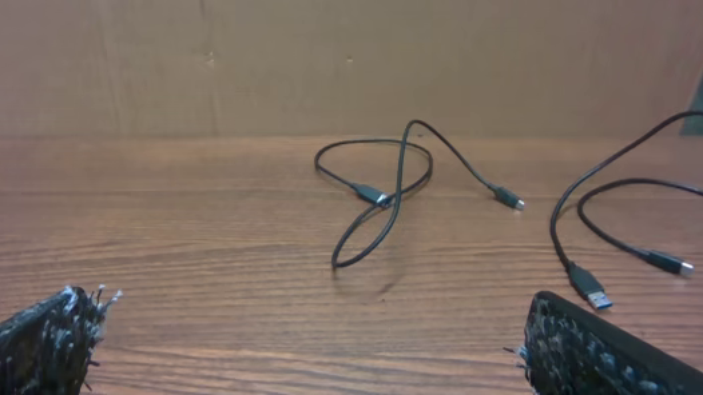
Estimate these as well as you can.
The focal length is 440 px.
(1) Would you say the small plug at (666,262) is left or right of the gripper?
(A) right
(B) left
Solution: (A) right
(2) What's the remaining forward stroke to the small plug at (666,262)?
(A) 22 cm
(B) 32 cm
Solution: (A) 22 cm
